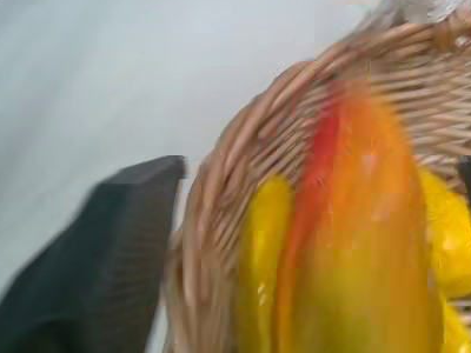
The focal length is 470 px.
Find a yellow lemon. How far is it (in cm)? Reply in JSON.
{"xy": [456, 282], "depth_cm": 17.9}
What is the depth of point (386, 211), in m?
0.135
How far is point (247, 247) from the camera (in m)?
0.156
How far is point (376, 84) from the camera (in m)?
0.206
